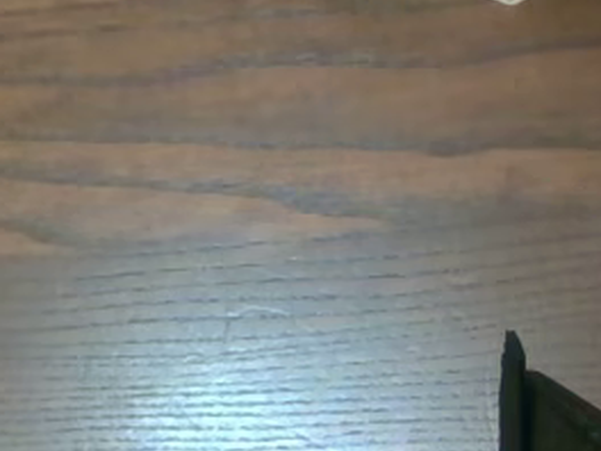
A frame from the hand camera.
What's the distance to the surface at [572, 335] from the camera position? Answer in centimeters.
In camera coordinates, the surface at [572, 335] has a depth of 23.0 cm.
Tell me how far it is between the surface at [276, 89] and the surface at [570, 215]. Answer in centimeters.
Taking depth into account, the surface at [276, 89] and the surface at [570, 215] are 9.3 cm apart.
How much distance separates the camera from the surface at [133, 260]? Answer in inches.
From the viewpoint of this photo, the surface at [133, 260] is 9.3 in away.
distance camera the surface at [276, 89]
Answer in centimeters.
The range from the camera to the surface at [276, 89] is 22.4 cm.
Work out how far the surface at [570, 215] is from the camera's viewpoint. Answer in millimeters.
From the viewpoint of this photo, the surface at [570, 215] is 224 mm away.
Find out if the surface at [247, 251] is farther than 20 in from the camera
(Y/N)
N
